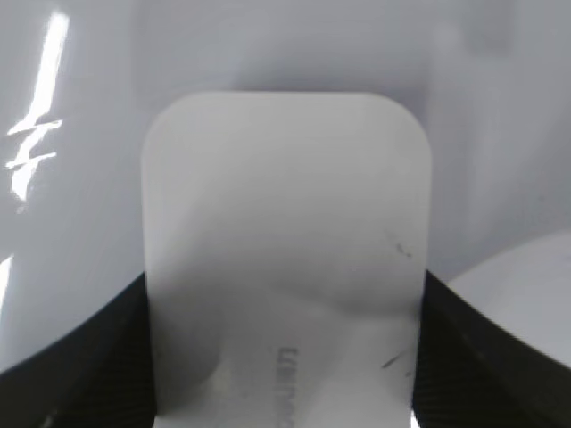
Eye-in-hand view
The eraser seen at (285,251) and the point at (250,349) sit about 2.4 centimetres from each other.
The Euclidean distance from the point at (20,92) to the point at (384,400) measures 12.3 centimetres.
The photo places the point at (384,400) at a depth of 10.0 centimetres.
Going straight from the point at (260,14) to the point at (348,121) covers 4.0 centimetres.
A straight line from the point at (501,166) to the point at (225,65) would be 7.6 centimetres long.
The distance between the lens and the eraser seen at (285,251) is 9.3 centimetres.
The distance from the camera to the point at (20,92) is 12.1 centimetres.
